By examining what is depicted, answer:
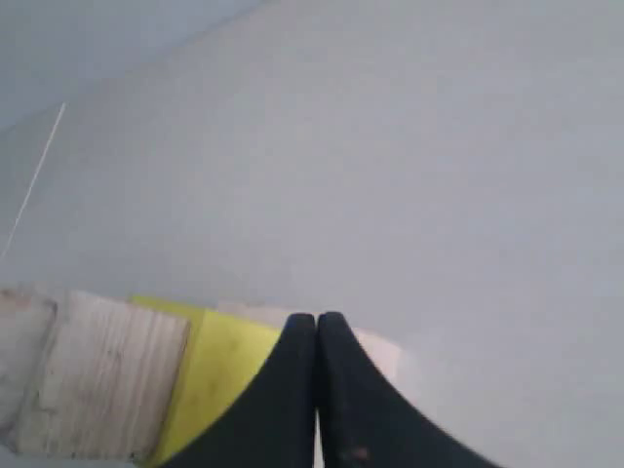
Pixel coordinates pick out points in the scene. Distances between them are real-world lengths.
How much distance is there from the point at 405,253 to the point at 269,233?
129mm

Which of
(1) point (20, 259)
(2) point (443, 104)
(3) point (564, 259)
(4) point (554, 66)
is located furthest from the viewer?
(1) point (20, 259)

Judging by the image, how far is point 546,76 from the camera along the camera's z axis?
0.287 meters

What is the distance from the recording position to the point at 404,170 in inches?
13.01

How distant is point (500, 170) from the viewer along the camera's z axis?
285mm

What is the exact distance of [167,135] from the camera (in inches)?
22.55

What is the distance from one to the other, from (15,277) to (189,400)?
2.144ft

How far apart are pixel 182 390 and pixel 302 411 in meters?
0.122

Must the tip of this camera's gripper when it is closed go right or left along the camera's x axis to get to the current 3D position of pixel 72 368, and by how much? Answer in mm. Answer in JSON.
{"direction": "left", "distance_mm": 79}

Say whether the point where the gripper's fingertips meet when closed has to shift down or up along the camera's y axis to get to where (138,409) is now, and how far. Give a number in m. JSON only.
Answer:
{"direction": "down", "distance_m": 0.037}

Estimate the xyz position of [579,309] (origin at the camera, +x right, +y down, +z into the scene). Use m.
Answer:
(0.130, 0.046, 0.234)

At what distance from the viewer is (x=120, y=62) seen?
2.270 feet

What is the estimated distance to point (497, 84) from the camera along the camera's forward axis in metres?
0.306

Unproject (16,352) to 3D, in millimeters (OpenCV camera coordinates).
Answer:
(-91, 43, 150)

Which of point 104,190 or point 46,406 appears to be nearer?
point 46,406

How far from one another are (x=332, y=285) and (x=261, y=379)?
251mm

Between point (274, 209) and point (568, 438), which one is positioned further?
point (274, 209)

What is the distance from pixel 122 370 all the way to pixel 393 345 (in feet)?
0.537

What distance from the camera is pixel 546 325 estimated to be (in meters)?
0.241

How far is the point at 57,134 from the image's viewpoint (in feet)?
2.707

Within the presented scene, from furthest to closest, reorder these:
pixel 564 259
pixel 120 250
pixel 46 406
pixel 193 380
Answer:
pixel 120 250 > pixel 564 259 > pixel 193 380 > pixel 46 406

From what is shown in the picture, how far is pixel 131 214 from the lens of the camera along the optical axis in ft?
1.827

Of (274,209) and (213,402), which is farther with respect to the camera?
(274,209)

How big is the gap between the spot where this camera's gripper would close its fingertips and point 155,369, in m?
0.086

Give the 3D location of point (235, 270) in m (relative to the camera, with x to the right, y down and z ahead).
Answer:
(-0.063, 0.048, 0.405)

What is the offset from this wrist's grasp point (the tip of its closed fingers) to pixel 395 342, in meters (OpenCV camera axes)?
(0.049, 0.044, 0.168)

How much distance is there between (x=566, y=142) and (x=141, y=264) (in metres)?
0.406
